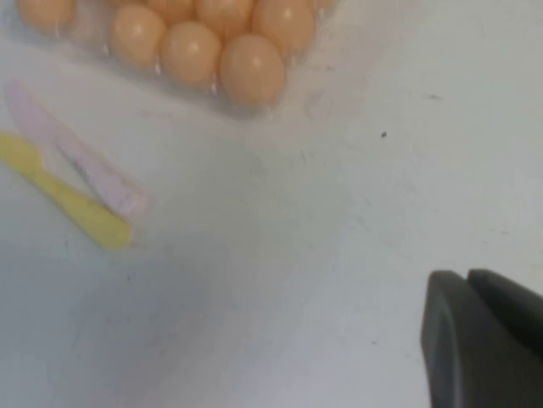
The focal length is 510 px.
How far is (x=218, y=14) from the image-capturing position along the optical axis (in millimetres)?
376

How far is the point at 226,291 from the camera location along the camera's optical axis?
333 millimetres

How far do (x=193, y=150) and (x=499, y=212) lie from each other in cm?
21.4

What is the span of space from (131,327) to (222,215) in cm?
9.5

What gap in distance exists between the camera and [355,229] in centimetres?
33.6

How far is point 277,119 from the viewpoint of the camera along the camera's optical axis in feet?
1.25

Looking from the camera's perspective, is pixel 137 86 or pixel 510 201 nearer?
pixel 510 201

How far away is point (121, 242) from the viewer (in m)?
0.35

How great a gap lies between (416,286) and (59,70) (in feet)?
1.10

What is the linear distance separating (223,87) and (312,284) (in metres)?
0.15

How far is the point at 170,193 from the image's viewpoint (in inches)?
14.58

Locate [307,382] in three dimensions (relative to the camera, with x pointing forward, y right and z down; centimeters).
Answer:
(30.3, 2.5, 10.2)

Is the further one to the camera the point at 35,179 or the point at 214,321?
the point at 35,179

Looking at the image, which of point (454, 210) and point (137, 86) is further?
point (137, 86)

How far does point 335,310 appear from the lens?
1.041 feet

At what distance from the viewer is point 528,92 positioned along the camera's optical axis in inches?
14.08

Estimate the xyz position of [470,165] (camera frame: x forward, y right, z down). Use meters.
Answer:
(0.342, 0.136, -0.029)

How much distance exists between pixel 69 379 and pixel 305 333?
15.2cm

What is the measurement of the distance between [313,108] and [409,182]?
9.1 cm

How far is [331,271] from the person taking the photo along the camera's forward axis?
32.8cm

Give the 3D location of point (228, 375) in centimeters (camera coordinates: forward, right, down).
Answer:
(31.2, -2.2, 10.0)
